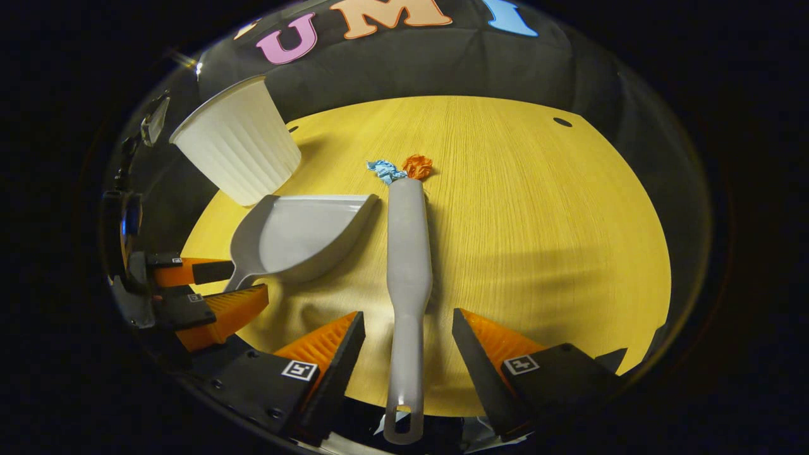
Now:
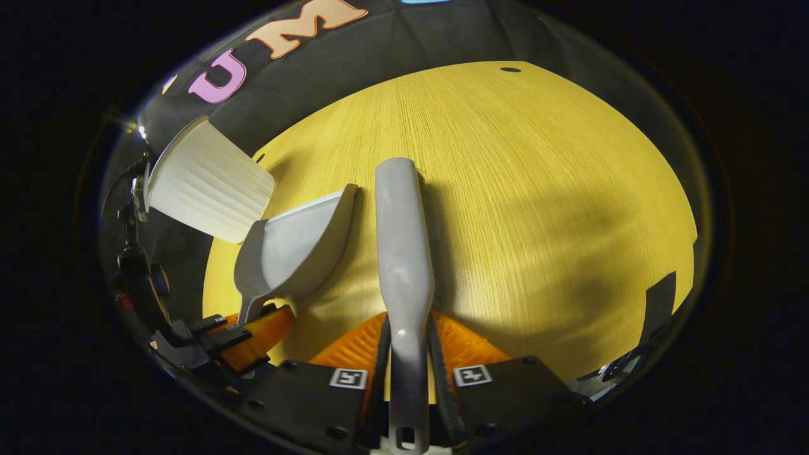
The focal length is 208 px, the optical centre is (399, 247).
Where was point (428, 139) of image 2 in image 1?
[458, 179]
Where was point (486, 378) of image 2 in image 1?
on the gripper
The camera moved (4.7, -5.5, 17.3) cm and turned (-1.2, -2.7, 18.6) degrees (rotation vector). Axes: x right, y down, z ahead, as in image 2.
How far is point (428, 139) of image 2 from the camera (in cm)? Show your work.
In image 1: (458, 179)
Lens distortion: too large to triangulate
Estimated depth ≈ 22.3 cm
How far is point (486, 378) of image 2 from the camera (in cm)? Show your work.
In image 1: it moves with the camera, so can't triangulate
Estimated depth ≈ 6.0 cm
